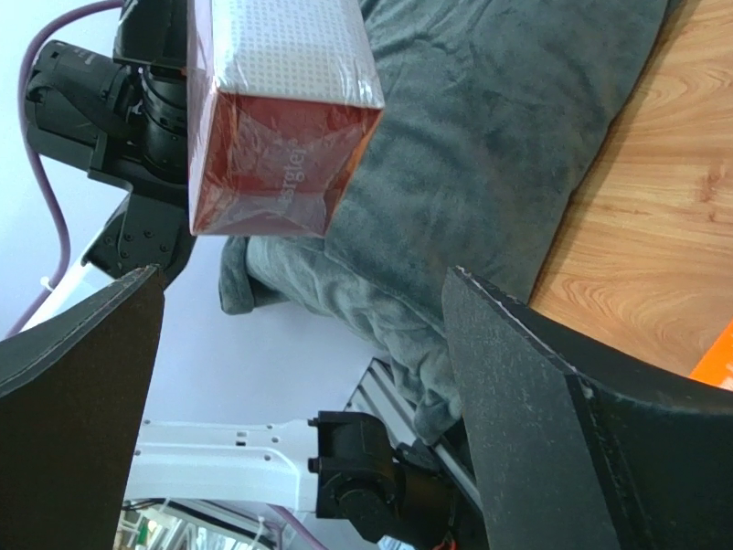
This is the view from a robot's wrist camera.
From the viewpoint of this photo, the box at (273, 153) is 138 mm away.
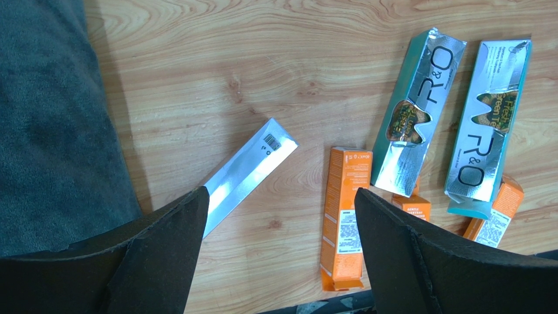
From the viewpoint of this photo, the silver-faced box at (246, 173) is 282 mm away.
